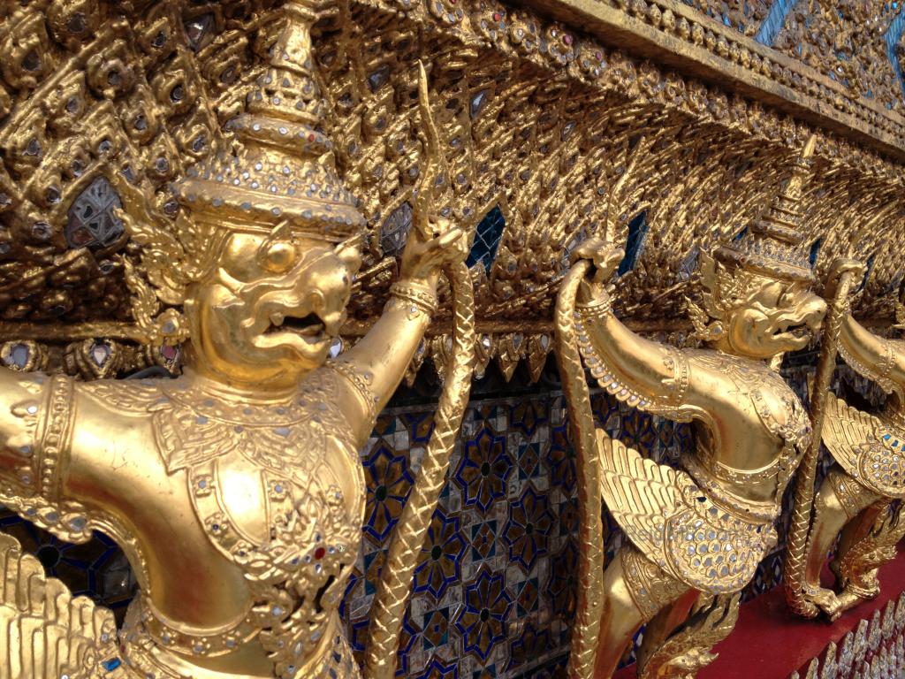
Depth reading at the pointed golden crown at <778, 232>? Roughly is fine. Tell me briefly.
The depth of the pointed golden crown at <778, 232> is 207 centimetres.
